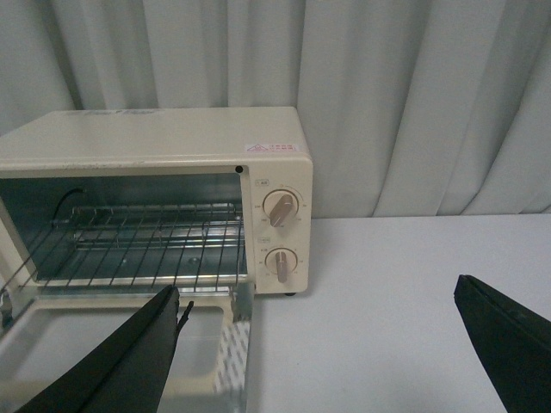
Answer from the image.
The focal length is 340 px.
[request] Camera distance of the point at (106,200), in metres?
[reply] 0.529 metres
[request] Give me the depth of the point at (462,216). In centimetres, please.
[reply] 62.9 centimetres
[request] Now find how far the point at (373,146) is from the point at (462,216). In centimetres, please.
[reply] 23.7 centimetres
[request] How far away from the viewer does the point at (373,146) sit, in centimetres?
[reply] 54.2 centimetres
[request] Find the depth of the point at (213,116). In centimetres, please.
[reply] 45.4 centimetres
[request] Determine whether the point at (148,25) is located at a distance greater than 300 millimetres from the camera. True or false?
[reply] true
